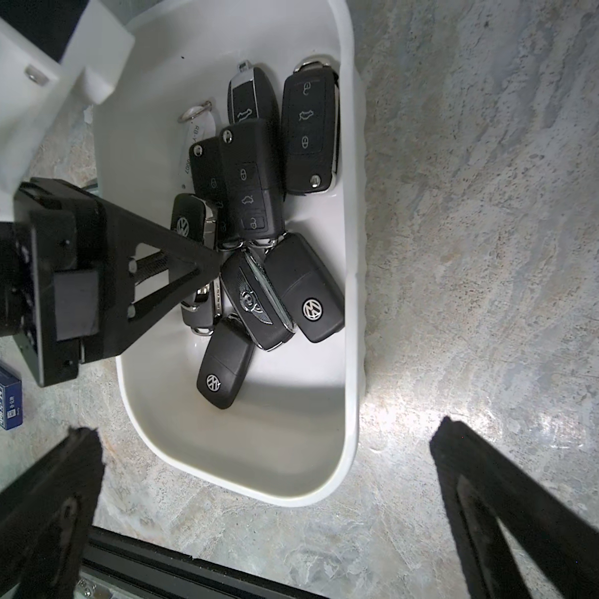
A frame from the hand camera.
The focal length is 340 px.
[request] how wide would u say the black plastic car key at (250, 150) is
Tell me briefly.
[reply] Somewhere near 3.6cm.
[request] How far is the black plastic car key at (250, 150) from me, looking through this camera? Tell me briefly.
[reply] Looks like 20.5cm.
